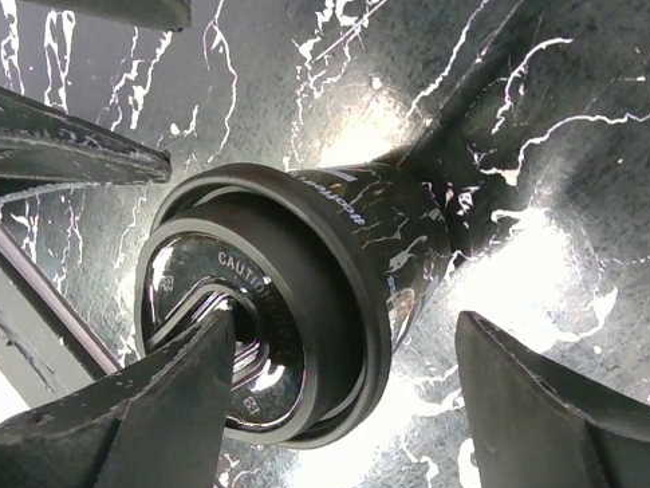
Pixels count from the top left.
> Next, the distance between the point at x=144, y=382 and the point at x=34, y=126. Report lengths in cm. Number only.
6.3
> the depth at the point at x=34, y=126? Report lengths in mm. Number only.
117
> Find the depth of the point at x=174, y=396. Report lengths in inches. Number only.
3.8
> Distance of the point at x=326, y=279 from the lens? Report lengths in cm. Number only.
13.7
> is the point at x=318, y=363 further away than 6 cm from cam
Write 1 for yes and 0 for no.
1
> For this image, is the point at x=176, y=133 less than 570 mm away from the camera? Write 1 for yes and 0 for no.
1
